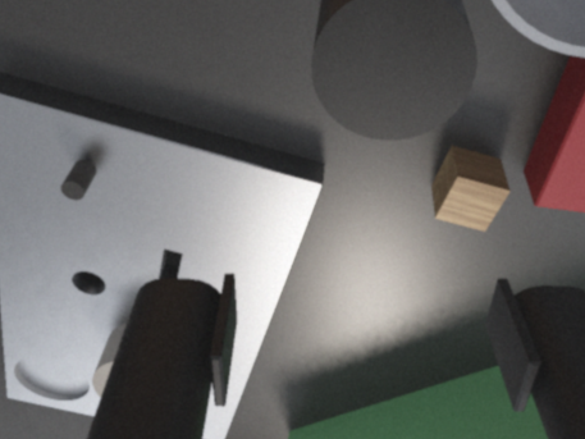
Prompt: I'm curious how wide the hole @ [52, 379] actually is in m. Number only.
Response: 0.040

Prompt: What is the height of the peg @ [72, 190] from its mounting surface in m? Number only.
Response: 0.014

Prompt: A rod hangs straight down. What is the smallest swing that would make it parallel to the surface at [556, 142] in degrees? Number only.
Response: 2

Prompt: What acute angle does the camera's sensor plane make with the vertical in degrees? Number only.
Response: 50

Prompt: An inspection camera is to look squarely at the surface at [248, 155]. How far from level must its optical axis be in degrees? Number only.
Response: 0

